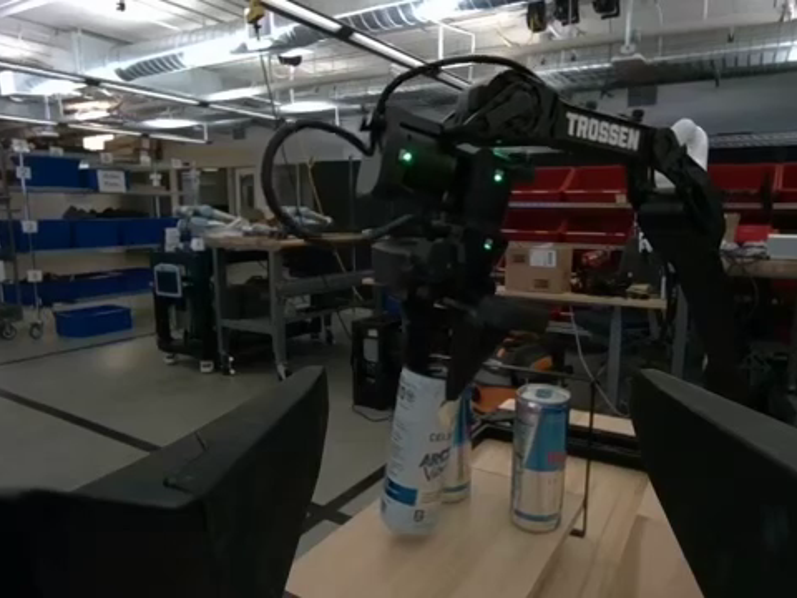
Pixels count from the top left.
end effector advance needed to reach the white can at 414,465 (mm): 303
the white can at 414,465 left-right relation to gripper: left
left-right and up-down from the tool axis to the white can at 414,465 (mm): left by 39; down by 242
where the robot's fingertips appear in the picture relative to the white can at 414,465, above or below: above
